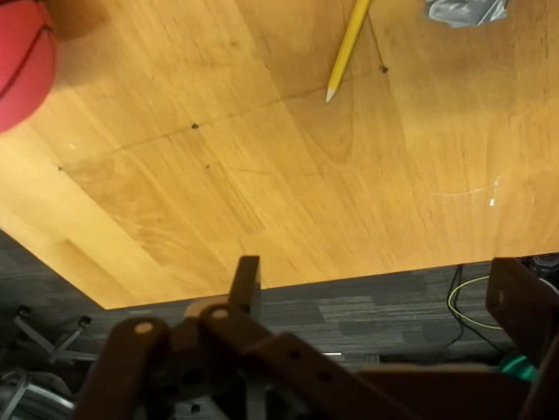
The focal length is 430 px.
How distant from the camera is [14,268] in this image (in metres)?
2.32

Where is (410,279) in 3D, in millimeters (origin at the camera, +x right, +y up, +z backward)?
(589, -311, -1901)

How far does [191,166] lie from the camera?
37.8 centimetres

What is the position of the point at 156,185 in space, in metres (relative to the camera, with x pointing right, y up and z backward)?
(-0.114, 0.023, -0.402)

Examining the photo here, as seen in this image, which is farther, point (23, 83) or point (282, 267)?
point (282, 267)

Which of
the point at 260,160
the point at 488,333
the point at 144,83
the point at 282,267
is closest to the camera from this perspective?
the point at 144,83

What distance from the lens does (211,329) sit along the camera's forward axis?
109 mm

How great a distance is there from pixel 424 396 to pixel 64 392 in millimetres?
2945

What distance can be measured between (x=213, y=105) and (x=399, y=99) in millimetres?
137

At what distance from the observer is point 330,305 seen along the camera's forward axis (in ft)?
7.12

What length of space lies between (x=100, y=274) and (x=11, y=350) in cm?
311.2

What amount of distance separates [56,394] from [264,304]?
1298 mm

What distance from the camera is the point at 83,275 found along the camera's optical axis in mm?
545

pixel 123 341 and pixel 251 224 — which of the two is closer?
pixel 123 341

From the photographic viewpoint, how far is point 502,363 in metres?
2.28

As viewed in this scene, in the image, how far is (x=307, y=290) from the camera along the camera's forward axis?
2.10 metres

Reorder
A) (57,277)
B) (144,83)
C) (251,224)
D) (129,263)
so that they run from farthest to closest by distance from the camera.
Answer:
(57,277) > (129,263) > (251,224) > (144,83)

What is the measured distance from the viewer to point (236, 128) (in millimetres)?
340

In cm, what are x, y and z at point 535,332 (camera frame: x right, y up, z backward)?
(7.9, -3.7, -12.8)

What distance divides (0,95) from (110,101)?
0.326ft

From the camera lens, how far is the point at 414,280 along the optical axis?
6.271 ft

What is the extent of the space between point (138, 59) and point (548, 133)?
29.7cm

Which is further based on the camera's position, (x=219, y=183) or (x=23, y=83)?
(x=219, y=183)
